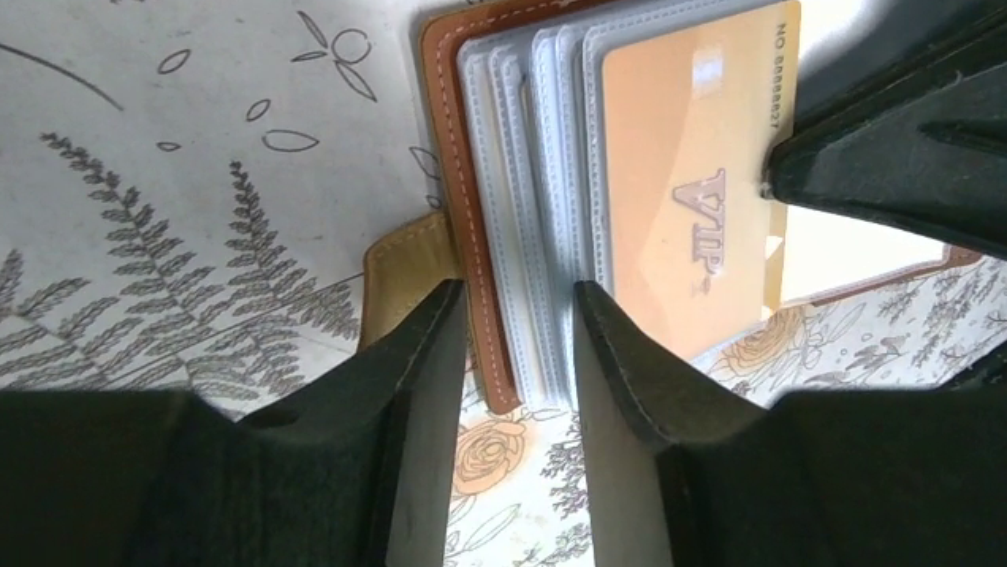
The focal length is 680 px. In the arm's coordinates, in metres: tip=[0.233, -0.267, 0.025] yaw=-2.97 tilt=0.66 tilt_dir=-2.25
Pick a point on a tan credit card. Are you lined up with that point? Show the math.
Tan credit card: pixel (699, 84)
Where the gripper would land, going straight down: (517, 279)
Offset right in the picture ~ 0.038 m
Offset up in the picture ~ 0.041 m
Picture right, in the arm's axes = (cos(yaw), sin(yaw)) = (cos(-2.97), sin(-2.97)) = (-0.985, -0.171)
Picture up, in the arm's axes = (-sin(yaw), cos(yaw)) = (0.171, -0.985)
Move = offset right * picture right + offset up * picture up = 0.038 * (-0.985, -0.171) + 0.041 * (0.171, -0.985) = (-0.030, -0.047) m
Target = tip + move = (0.233, -0.267) + (-0.030, -0.047) = (0.203, -0.314) m
Length of the move = sqrt((-0.030)**2 + (-0.047)**2) = 0.056 m
Lined up (within 0.02 m)? 0.056 >= 0.02, so no
